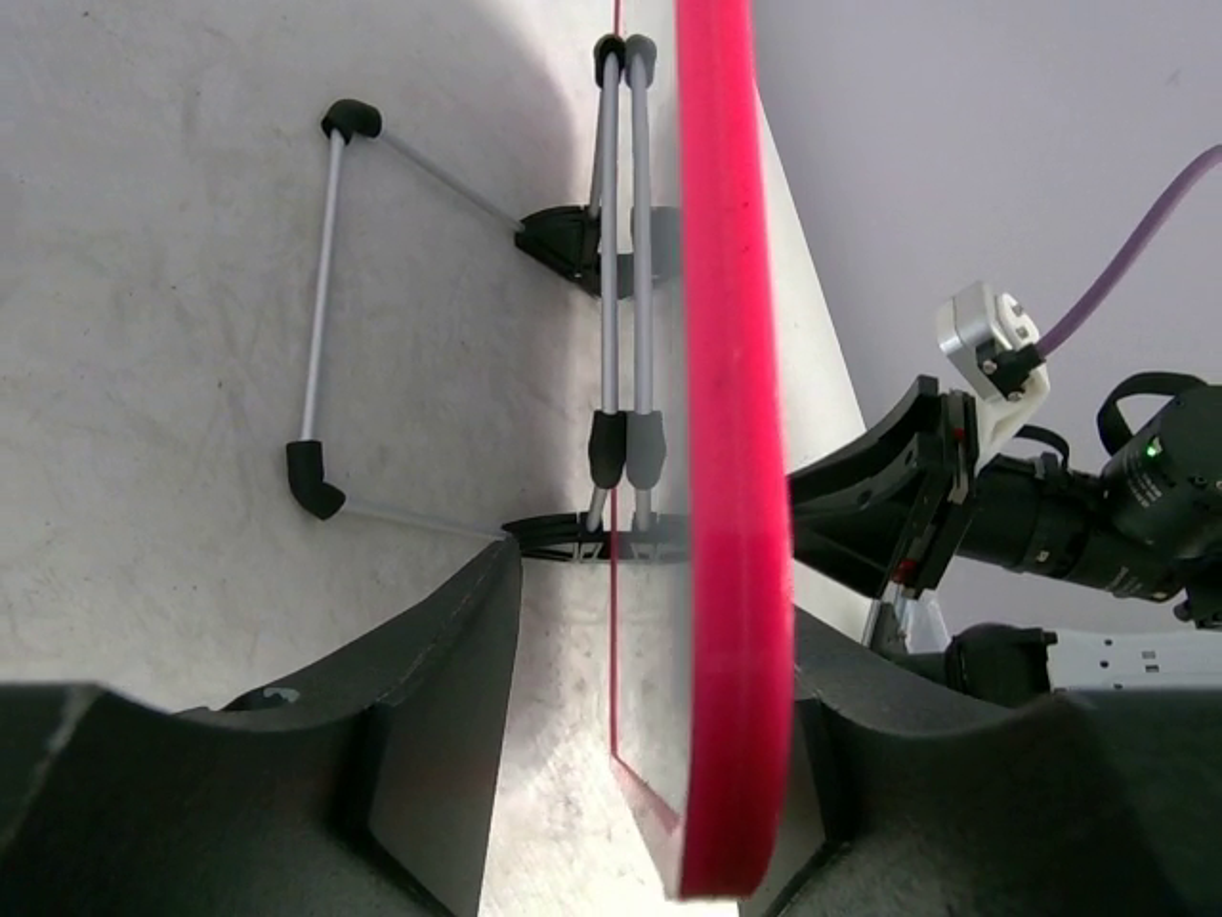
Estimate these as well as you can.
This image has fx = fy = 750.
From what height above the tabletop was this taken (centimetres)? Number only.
21
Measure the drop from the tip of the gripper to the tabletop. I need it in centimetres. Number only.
12
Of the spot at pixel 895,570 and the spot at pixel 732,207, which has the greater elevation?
spot at pixel 732,207
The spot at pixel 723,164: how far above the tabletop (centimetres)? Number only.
19
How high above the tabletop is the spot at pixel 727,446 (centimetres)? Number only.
19
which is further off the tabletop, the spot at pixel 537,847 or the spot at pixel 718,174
spot at pixel 718,174
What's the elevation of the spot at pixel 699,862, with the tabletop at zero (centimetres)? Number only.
18
